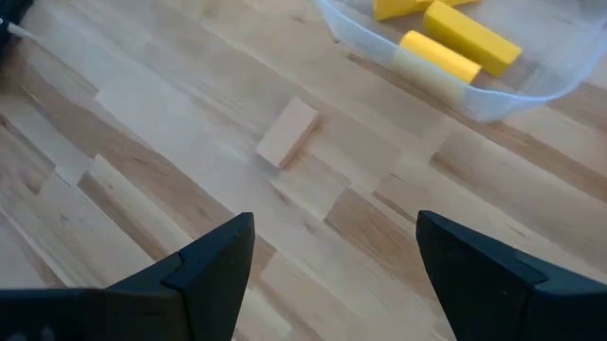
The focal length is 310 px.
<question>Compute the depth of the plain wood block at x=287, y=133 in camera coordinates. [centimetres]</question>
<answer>about 27.5 centimetres</answer>
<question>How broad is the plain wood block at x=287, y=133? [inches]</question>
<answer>about 1.3 inches</answer>
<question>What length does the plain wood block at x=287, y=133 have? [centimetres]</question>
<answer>about 6.2 centimetres</answer>
